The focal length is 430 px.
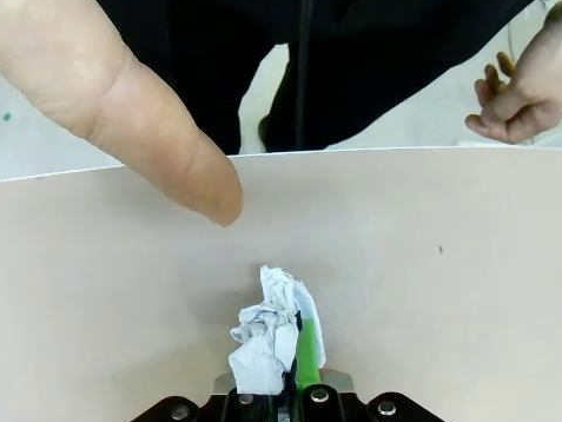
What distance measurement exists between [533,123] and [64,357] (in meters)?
0.340

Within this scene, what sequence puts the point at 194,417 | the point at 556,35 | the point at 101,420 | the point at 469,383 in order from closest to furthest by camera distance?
the point at 194,417 < the point at 101,420 < the point at 469,383 < the point at 556,35

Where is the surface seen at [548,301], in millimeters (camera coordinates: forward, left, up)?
(186, -137, -44)

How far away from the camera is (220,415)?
0.101m

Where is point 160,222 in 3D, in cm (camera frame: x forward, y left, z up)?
(16.8, 4.8, -0.4)

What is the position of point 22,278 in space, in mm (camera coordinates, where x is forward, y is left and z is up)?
(157, 109, -28)

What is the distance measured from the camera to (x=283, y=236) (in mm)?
173

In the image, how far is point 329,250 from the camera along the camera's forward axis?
0.175 m

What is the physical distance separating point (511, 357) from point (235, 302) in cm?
13.6

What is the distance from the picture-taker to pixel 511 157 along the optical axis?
193 millimetres

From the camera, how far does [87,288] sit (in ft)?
0.526

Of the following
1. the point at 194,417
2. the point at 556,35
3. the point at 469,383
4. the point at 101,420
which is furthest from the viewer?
the point at 556,35

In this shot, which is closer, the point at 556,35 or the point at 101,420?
the point at 101,420

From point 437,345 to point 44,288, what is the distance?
6.77 inches

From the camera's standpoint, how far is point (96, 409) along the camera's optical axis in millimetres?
153

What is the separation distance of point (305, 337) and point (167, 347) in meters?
0.059

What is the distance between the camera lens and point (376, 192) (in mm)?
181

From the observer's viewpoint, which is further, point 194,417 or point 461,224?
point 461,224

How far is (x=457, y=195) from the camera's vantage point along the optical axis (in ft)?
0.610

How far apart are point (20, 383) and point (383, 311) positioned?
16.1 centimetres

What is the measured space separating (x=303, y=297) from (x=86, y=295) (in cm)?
8.8

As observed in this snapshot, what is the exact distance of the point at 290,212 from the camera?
0.575 ft

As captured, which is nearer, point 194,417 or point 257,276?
point 194,417
